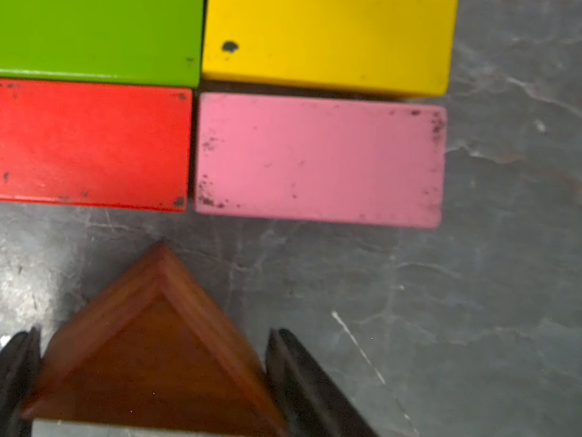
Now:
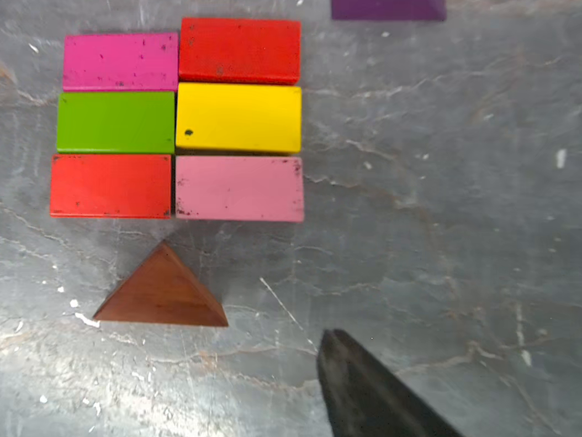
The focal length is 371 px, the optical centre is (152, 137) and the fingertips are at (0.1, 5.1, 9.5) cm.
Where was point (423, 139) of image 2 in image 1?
out of view
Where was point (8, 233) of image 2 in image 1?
out of view
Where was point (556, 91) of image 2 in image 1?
out of view
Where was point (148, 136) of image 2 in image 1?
[149, 50]
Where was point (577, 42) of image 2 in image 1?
out of view
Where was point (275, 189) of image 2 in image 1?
[391, 165]
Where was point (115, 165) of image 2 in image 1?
[81, 105]
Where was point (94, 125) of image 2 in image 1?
[40, 23]
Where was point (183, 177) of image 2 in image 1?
[214, 135]
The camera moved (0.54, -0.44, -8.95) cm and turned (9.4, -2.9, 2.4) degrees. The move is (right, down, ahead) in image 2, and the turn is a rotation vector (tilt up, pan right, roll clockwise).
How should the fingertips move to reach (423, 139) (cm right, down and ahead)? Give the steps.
Same point in image 1: out of view, so can't triangulate
Depth by eye ≈ 18.7 cm
Right of the camera = (x − centre x) × depth ÷ focal length = (423 − 152) × 18.7 ÷ 371 = 13.7 cm
Down from the camera = (y − centre y) × depth ÷ focal length = (139 − 137) × 18.7 ÷ 371 = 0.1 cm
From the fingertips = (right, down, depth) − fingertips = (13.7, 0.1, 18.7) − (0.1, 5.1, 9.5) = (13.6, -5.0, 9.2) cm
Is that point where the fingertips would close? no
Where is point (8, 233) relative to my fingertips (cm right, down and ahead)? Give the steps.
Same point in image 1: out of view, so can't triangulate
Depth by eye ≈ 19.8 cm
Right of the camera ≈ -7.7 cm
Down from the camera ≈ 4.8 cm
From the fingertips = (right, down, depth) − fingertips = (-7.7, 4.8, 19.8) − (0.1, 5.1, 9.5) = (-7.8, -0.3, 10.3) cm
Is that point where the fingertips would close? no
